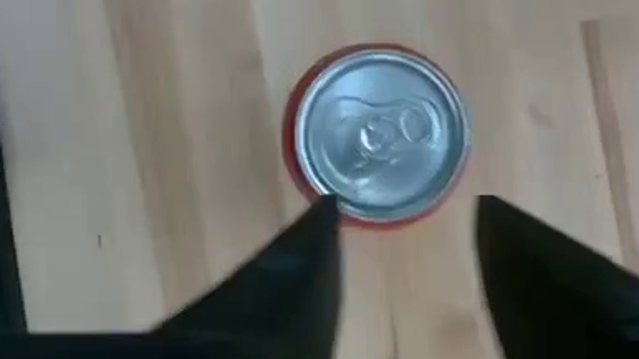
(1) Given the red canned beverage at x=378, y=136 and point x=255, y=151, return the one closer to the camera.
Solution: The red canned beverage at x=378, y=136.
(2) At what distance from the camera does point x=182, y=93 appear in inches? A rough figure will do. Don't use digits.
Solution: Eleven inches.
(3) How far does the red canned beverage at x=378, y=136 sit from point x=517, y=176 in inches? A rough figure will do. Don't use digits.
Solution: Six inches.
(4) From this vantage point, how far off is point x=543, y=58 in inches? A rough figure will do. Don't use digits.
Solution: Eleven inches.
